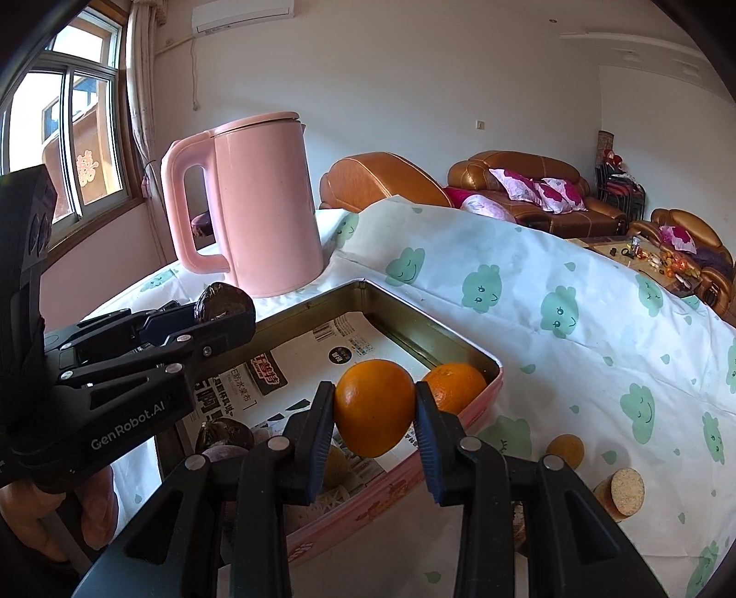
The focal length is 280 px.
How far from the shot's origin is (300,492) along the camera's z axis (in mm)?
62

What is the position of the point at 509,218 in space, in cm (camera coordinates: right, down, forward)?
(68.2, -48.4, 121.5)

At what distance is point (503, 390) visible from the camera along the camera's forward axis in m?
0.196

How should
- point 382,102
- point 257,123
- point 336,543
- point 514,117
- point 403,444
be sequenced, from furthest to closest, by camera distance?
point 514,117 > point 382,102 > point 257,123 > point 403,444 > point 336,543

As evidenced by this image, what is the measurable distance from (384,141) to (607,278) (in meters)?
2.352

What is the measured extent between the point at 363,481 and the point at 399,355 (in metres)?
0.111

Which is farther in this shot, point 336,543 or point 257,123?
point 257,123

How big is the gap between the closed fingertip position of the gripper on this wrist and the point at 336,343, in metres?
0.123

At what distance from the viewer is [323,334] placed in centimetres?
25.1

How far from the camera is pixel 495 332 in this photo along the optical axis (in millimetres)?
253

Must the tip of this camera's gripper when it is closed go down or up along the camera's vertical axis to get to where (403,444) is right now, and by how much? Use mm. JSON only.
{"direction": "down", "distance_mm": 45}

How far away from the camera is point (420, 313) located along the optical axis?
20.6cm

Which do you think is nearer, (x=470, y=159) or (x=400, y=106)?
(x=400, y=106)

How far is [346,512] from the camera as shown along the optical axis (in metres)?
0.101

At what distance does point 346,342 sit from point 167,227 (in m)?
1.955

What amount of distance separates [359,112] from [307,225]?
2.195 metres

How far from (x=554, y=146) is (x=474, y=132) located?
127.8 centimetres

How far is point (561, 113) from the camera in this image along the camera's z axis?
2222 millimetres

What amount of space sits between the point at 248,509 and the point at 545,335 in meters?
0.278

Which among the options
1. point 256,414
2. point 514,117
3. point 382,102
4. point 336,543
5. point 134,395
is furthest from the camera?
point 514,117

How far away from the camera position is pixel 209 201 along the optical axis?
27.2cm

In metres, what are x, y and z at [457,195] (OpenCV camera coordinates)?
(0.433, -0.616, 1.291)

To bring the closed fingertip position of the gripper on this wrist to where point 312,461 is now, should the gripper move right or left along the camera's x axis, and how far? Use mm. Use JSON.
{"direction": "left", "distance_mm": 18}

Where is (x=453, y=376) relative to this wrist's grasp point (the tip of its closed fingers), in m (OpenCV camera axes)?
(0.048, -0.001, 0.033)

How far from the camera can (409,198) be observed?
3.578 ft

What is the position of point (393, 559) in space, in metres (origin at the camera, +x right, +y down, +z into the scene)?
(0.012, 0.128, 0.108)
